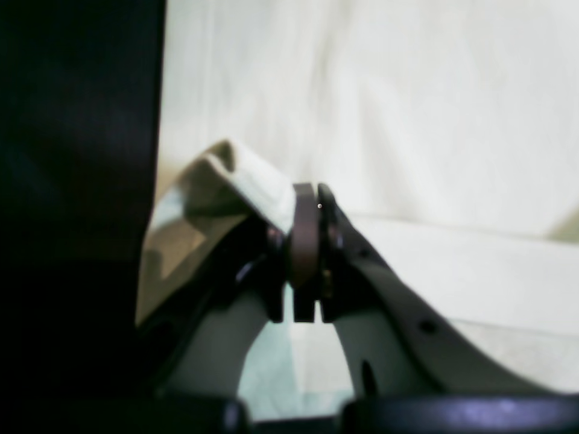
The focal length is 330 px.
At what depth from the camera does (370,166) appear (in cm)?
14.8

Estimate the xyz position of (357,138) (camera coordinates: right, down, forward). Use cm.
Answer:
(3.1, -3.6, 14.7)

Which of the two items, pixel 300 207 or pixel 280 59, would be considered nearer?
pixel 300 207

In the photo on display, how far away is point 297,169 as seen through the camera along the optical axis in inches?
5.67

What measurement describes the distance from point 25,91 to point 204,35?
77 mm

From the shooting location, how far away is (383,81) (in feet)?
0.493

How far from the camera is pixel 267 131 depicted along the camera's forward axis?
0.144 m

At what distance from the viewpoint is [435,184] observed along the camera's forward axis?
0.500ft

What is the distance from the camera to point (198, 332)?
6.3 centimetres

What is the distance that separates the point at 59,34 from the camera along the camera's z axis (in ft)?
0.454

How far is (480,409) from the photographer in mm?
40

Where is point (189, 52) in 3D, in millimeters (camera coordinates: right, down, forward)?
(-43, -71, 143)

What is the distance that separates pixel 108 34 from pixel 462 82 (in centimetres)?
16.1

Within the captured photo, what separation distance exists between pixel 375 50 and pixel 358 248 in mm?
109

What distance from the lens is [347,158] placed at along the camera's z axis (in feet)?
0.481

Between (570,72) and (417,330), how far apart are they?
17.9cm

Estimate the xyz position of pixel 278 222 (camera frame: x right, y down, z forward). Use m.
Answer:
(-0.003, 0.002, 0.093)

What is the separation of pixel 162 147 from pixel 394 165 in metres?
0.102

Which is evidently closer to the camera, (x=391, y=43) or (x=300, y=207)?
(x=300, y=207)

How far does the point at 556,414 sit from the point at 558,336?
0.150 meters

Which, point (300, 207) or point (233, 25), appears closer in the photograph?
point (300, 207)
